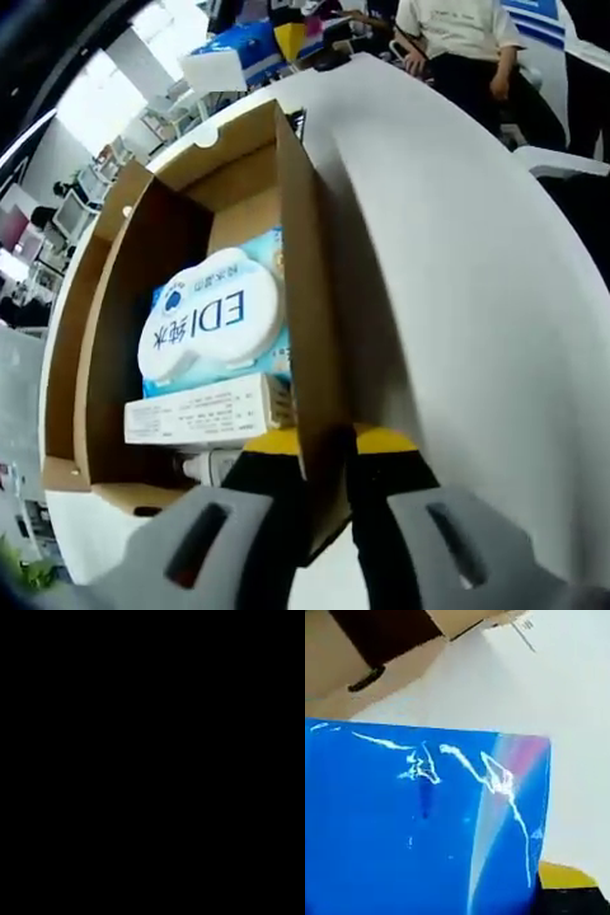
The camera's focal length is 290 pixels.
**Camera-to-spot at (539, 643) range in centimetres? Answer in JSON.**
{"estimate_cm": 41.7}

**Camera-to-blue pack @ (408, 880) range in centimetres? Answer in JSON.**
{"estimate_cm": 7.3}

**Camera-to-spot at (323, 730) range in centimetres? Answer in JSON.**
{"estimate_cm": 7.5}

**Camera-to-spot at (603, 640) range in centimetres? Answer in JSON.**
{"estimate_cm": 56.5}

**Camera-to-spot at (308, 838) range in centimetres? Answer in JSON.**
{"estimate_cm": 6.8}

